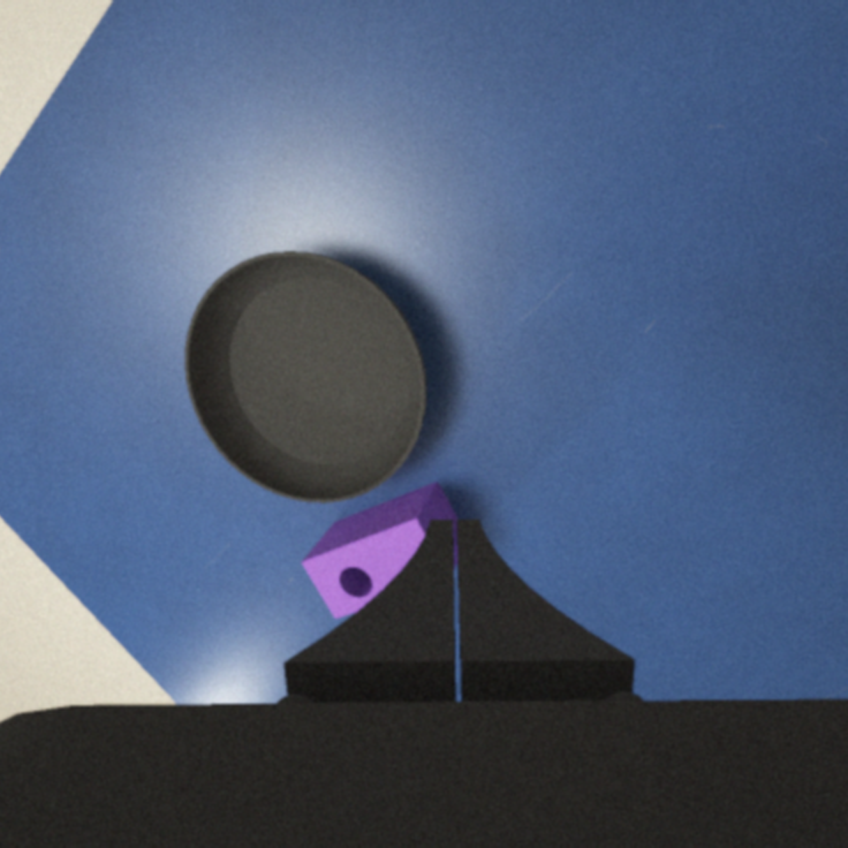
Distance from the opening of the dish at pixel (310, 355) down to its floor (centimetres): 2.4
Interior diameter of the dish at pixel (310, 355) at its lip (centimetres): 14.4
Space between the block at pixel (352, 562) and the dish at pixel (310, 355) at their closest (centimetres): 1.8
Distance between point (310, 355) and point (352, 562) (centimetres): 12.6
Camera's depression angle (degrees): 67
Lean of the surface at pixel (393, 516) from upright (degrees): 0
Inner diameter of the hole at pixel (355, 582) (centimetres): 2.1
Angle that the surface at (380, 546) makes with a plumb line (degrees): 90
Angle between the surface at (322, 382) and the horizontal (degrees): 0
